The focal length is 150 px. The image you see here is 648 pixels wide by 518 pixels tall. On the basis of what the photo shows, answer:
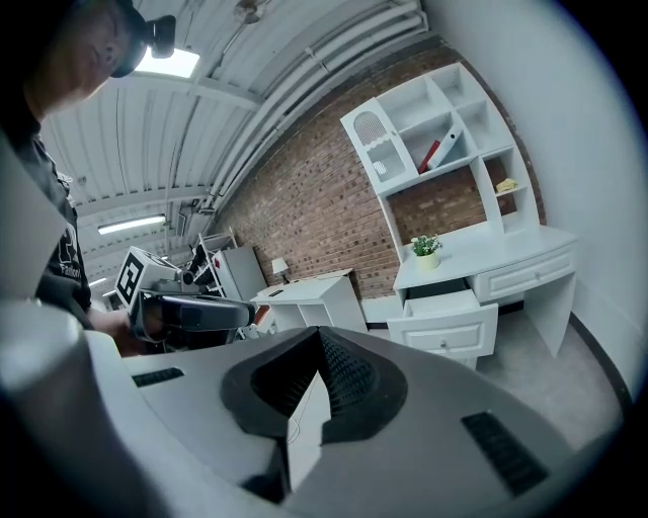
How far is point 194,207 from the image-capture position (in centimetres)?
263.3

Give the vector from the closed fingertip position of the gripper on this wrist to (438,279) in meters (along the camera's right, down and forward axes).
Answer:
(0.543, 0.064, 0.483)

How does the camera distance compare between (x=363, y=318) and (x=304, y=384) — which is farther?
(x=363, y=318)

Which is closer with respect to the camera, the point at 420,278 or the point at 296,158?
the point at 420,278

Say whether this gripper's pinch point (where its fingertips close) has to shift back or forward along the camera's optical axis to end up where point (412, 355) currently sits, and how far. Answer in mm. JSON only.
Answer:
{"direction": "back", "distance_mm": 48}

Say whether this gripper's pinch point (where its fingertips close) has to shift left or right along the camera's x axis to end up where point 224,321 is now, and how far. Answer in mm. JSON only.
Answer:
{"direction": "left", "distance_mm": 94}

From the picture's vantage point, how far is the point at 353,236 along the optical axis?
4.845 ft

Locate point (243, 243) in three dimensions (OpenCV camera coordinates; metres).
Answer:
(-1.433, -0.200, 2.651)

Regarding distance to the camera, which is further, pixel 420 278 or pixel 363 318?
pixel 363 318

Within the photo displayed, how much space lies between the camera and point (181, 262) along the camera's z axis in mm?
3923

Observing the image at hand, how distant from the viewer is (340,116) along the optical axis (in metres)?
1.191

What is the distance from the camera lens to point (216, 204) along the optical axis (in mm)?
2498

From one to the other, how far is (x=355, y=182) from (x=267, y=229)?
1.420 m

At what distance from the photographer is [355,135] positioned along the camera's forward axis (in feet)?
2.969

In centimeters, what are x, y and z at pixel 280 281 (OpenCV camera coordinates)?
(-61.3, 42.5, 228.1)

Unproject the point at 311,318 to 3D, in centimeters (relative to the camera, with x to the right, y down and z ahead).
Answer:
(-8.6, 57.8, 131.2)

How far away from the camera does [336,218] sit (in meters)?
1.529

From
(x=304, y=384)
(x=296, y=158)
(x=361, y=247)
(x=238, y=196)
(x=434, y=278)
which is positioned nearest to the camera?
(x=304, y=384)

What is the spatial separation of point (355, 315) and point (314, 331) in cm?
147.2

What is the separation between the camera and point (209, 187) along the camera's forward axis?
2.440 metres

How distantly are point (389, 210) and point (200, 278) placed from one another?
3.493m

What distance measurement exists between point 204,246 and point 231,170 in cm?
132.2

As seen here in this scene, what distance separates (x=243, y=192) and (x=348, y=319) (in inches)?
96.49

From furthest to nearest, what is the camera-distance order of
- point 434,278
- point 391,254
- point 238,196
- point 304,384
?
point 238,196, point 391,254, point 434,278, point 304,384

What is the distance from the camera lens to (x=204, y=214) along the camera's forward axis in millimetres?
2716

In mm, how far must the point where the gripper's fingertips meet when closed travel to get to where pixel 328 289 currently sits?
1108

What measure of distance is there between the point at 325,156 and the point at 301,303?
144.0 cm
